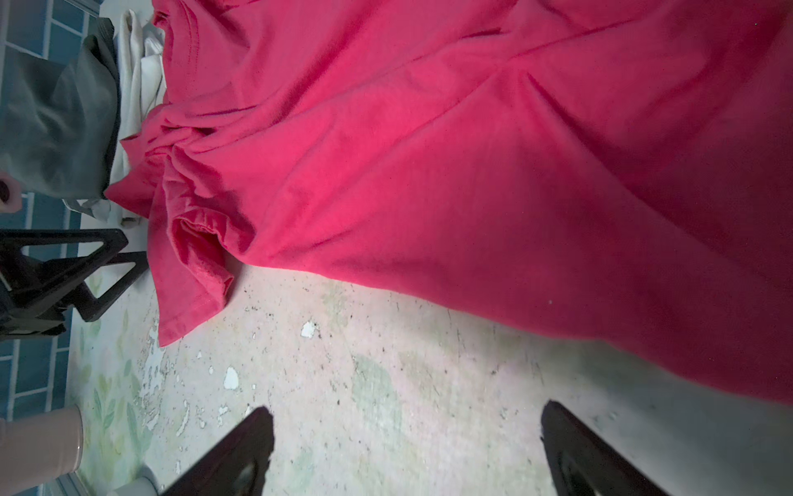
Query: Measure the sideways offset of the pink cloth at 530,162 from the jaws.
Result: Right by 5.7 centimetres.
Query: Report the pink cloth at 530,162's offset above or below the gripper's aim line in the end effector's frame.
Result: Up by 6.7 centimetres.
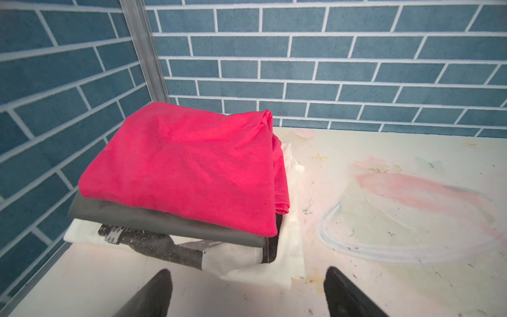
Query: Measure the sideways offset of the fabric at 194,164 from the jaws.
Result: Left by 5.8 centimetres.
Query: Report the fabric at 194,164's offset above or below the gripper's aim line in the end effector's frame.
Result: Up by 0.3 centimetres.
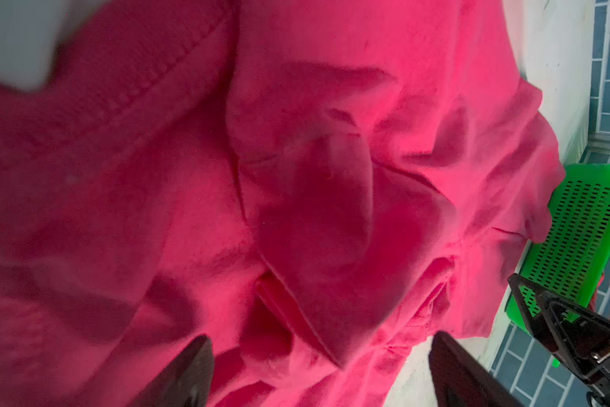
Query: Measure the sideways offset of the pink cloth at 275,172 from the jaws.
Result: Left by 1.4 centimetres.
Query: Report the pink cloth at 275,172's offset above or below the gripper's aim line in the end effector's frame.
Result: Up by 5.2 centimetres.
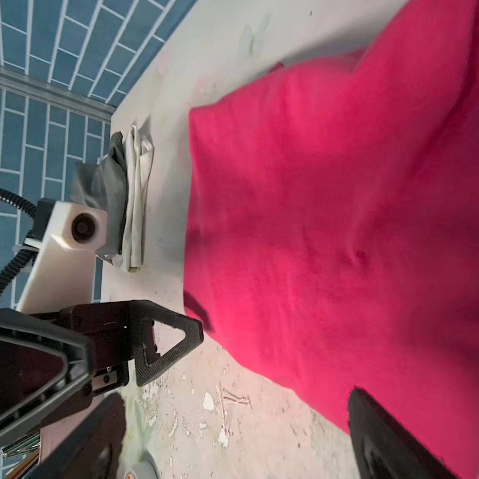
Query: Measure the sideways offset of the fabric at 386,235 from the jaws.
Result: Right by 7.3 centimetres.
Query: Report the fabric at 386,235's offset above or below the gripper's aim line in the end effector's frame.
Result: Up by 3.7 centimetres.
